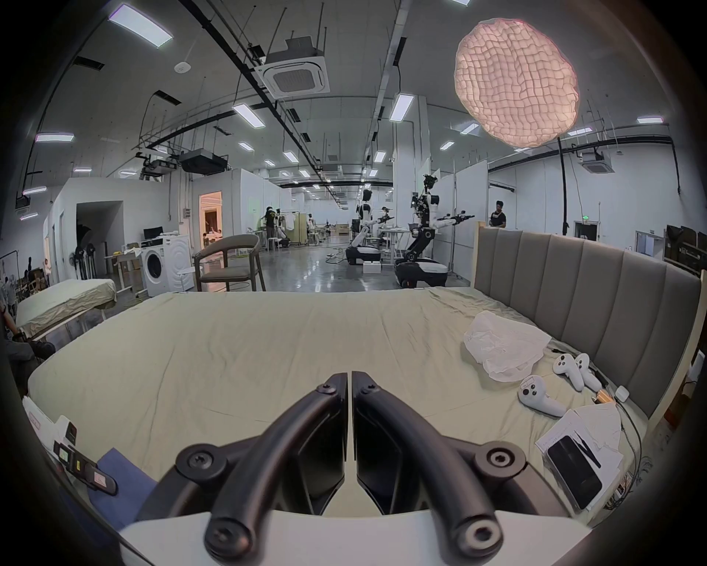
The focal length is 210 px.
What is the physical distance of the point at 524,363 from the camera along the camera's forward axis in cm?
38.7

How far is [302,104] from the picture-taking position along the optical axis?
196.11 inches

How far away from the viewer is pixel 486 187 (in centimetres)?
215.0

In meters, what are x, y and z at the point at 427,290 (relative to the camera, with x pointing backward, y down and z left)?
(-1.060, 0.039, -0.387)

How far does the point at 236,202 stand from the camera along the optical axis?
619.0 centimetres

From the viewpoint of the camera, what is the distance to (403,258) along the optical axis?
9.166 feet

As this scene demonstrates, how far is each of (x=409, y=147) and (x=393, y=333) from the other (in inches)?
254.04

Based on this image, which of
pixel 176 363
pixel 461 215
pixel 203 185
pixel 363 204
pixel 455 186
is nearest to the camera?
pixel 176 363

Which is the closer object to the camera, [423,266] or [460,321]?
[460,321]

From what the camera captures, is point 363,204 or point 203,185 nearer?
point 363,204

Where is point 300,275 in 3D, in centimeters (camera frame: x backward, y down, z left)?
(-359.6, -13.6, 94.1)

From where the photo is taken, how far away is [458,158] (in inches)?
269.44

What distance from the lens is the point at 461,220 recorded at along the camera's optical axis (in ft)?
7.729

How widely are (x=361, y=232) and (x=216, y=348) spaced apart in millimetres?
3874

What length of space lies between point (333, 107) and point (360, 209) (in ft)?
14.516

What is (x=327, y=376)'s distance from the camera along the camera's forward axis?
453mm

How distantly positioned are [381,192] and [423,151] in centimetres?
243.6

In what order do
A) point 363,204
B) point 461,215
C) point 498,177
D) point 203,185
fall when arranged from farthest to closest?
1. point 498,177
2. point 203,185
3. point 363,204
4. point 461,215

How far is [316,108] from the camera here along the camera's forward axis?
523.9 cm

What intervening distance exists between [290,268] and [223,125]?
609.4cm

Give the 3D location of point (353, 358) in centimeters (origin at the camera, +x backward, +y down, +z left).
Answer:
(-52.4, 19.6, 0.1)

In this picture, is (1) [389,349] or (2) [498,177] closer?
(1) [389,349]

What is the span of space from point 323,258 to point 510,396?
5.044 m
